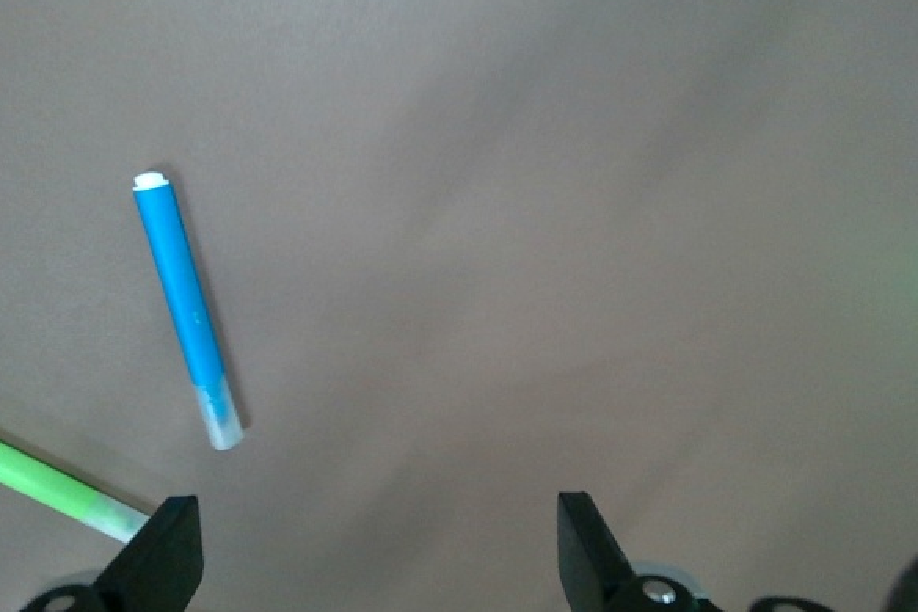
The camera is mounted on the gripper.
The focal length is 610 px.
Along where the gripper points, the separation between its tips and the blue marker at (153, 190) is 4 in.
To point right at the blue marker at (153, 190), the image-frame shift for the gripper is up.
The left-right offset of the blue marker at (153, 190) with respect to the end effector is 4 in left.
